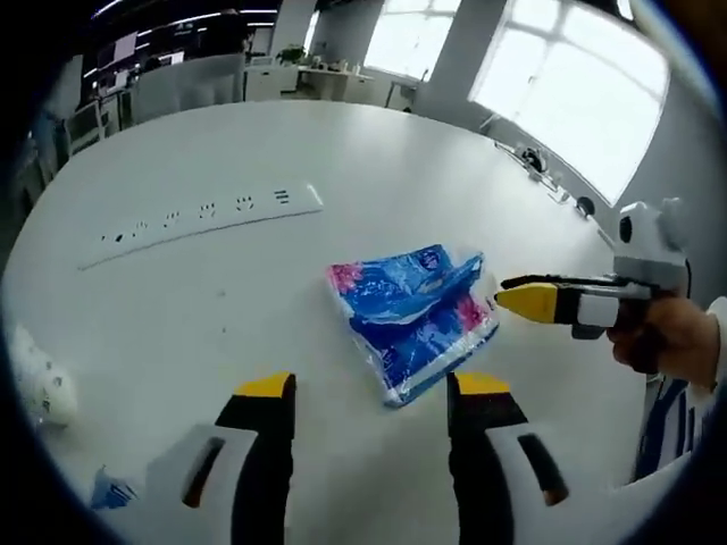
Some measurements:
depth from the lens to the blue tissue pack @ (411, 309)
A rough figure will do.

Around 16 centimetres.

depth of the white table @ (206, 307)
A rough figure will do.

Around 14 centimetres.

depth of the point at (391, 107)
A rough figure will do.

Around 247 centimetres.

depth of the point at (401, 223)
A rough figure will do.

Around 26 centimetres.

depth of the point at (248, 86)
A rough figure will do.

Around 174 centimetres.

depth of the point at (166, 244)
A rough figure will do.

Around 16 centimetres.

